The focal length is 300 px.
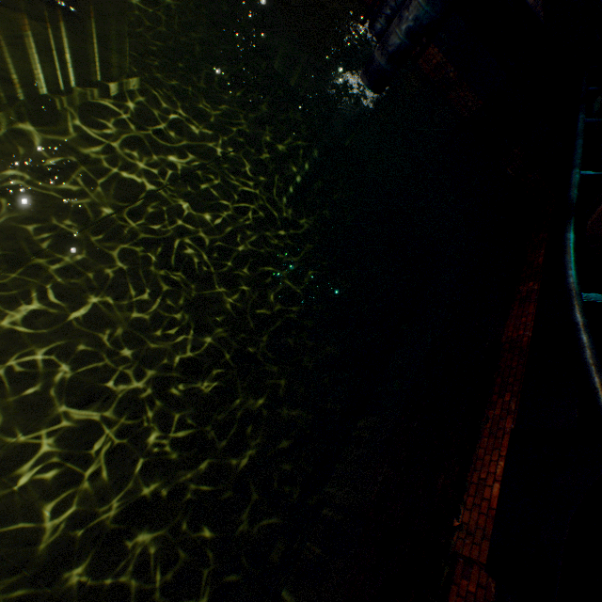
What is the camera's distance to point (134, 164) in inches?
293

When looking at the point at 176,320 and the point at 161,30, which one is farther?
the point at 161,30

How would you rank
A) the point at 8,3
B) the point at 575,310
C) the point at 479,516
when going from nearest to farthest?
the point at 575,310 → the point at 479,516 → the point at 8,3

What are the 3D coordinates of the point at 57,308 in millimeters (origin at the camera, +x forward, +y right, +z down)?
(6023, -4866, 160)

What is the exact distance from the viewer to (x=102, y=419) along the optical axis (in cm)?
578

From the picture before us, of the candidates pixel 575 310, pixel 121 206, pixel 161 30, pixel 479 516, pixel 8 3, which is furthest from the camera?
pixel 161 30

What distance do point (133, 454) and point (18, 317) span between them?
3.37 metres

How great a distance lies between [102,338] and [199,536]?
4262mm

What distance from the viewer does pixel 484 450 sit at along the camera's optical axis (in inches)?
163

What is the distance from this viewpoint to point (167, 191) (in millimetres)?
7828

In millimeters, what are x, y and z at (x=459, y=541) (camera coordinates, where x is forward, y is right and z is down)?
(3518, 1852, 2809)

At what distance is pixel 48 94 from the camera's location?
6.29 metres

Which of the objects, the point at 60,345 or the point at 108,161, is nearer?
the point at 60,345

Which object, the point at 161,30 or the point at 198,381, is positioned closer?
the point at 198,381

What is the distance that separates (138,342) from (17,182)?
3.91 metres

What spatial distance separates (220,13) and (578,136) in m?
11.1

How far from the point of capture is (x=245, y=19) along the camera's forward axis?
32.3ft

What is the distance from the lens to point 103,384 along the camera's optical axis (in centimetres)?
597

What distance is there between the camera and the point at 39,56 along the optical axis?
5676 millimetres

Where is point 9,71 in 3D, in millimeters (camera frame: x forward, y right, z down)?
(5508, -5327, -4191)

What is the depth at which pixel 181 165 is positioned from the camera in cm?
813

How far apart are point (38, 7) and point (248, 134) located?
17.6 ft

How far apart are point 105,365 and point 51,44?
620cm
